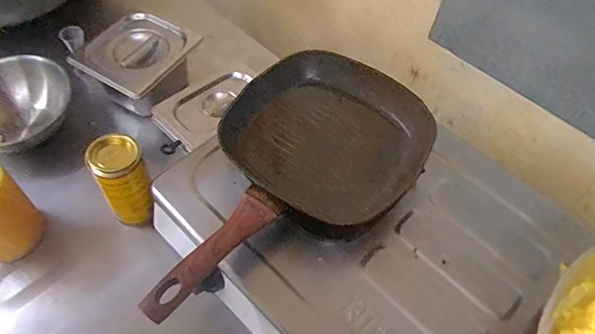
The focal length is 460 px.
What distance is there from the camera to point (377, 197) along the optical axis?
0.597 m

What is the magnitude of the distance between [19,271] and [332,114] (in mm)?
501

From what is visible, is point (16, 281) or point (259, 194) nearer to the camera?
point (259, 194)

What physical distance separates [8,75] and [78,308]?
0.442m

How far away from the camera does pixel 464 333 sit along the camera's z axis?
0.528 m

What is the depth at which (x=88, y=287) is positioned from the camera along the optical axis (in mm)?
663

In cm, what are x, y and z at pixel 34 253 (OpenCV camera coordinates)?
(-39.3, 13.0, 66.5)

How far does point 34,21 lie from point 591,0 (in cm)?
107.0

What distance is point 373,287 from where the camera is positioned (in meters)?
0.550

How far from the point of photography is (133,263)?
0.691m

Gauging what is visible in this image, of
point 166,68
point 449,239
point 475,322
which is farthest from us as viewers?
point 166,68

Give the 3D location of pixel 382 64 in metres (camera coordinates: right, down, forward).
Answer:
(0.202, -0.244, 1.114)

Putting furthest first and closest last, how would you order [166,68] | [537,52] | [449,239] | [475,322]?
1. [537,52]
2. [166,68]
3. [449,239]
4. [475,322]

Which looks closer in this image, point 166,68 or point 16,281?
point 16,281

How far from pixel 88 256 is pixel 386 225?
1.461 ft

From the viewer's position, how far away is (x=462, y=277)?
569mm

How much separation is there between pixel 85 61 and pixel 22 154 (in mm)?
196

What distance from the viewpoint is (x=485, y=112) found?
3.297 feet

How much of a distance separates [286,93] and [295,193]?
5.74 inches

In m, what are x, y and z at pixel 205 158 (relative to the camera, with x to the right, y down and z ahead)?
(-0.127, -0.011, 0.627)

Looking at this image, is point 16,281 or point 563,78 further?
point 563,78

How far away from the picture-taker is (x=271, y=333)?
557 millimetres

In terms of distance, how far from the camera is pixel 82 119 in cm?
79.7
